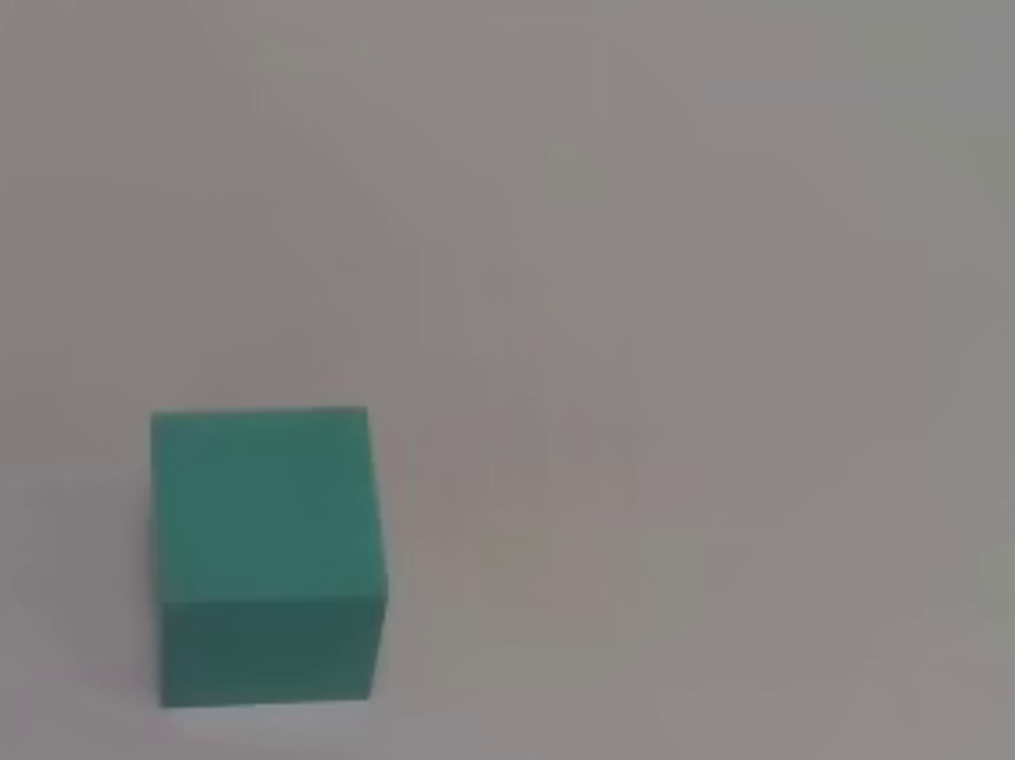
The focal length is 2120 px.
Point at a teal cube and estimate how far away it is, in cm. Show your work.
Pixel: (267, 495)
Endpoints: (265, 411), (275, 701)
Size in pixels = √((275 − 265)² + (701 − 411)²) = 290 px
Real size ≈ 4.8 cm
Distance from the camera = focal length × real size / size in pixels = 2120 × 4.8 / 290 = 35.1 cm
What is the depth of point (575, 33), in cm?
45.3
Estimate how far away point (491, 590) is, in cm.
37.2
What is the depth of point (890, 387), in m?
0.40
